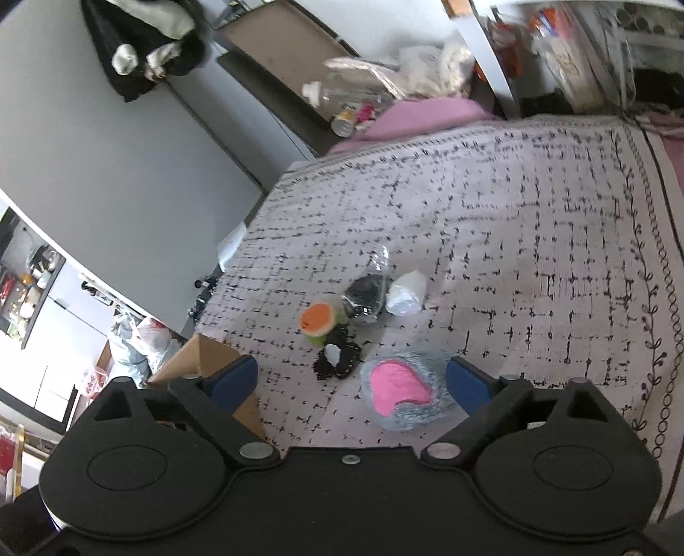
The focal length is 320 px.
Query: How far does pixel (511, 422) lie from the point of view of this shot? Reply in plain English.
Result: Around 6.8 cm.
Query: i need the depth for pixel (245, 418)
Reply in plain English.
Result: Roughly 34.2 cm from the viewpoint.
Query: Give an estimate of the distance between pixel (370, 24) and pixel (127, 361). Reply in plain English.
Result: About 177.2 cm apart.
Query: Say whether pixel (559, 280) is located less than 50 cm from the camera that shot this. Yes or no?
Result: yes
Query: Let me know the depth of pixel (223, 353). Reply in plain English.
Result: It's 39.5 cm away.
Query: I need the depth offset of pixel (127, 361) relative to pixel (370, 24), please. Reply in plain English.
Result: Pixel (127, 361) is farther by 58.9 cm.
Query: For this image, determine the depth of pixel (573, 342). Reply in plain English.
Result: Roughly 22.2 cm from the viewpoint.
